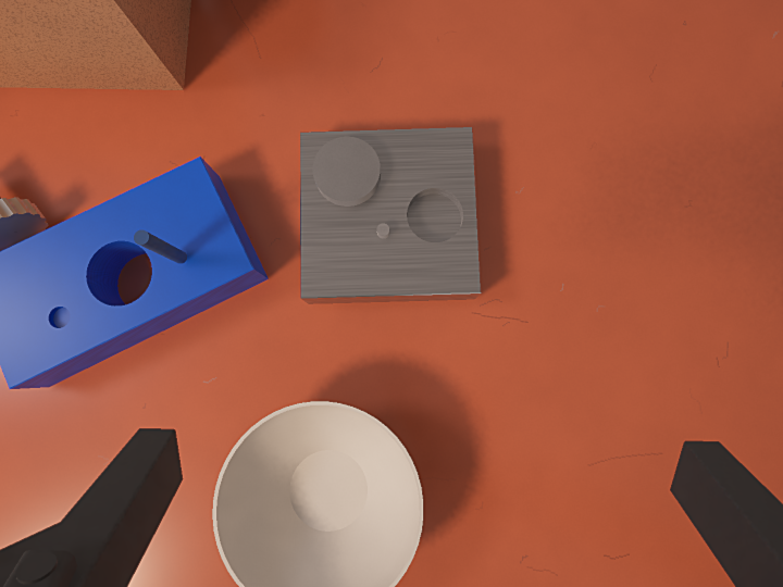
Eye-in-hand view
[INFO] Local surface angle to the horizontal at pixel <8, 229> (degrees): 90
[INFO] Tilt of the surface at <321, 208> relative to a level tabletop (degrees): 0
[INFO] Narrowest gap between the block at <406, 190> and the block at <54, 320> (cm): 2.2
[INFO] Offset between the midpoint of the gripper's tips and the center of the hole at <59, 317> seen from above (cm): 18.2
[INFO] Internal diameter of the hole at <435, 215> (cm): 2.9
